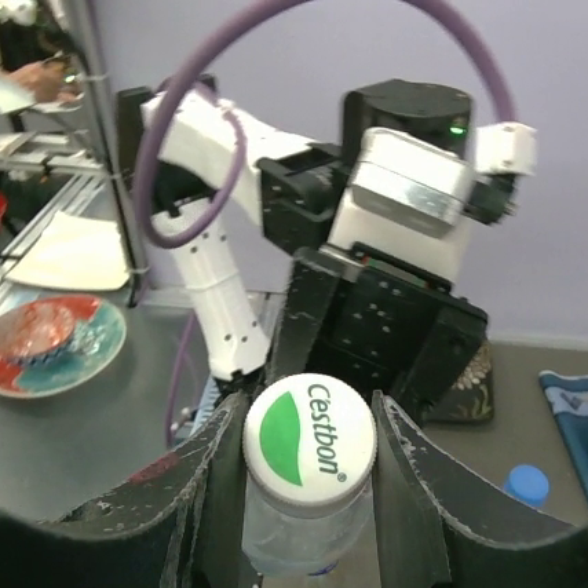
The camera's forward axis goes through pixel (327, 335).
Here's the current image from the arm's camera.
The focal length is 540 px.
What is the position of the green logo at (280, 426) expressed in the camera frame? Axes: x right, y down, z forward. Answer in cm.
(-1.0, 2.0, 12.0)
